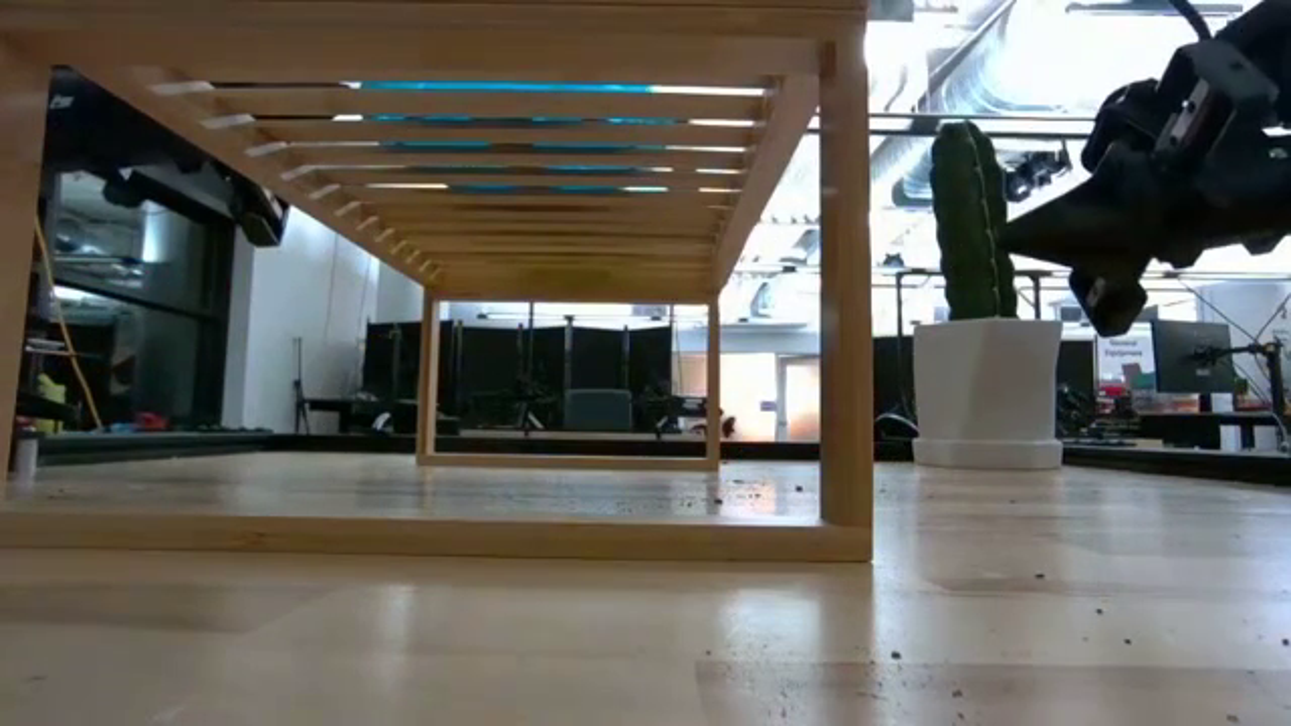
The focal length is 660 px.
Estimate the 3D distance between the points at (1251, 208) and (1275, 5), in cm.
12.0
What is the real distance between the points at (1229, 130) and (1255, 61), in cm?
13.1
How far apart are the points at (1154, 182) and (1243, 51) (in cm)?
12.0
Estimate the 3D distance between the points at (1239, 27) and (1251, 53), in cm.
1.9
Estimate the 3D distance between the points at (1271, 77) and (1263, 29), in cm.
2.8
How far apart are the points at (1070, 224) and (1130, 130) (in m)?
0.088
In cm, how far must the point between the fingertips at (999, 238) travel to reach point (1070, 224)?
3.7
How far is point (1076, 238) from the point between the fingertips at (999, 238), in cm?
4.0
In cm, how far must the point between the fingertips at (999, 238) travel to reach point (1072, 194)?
4.5
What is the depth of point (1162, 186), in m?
0.356
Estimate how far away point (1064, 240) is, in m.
0.384
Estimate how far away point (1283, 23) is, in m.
0.367
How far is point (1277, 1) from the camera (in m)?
0.369
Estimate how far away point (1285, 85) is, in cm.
36.9
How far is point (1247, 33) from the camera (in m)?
0.384
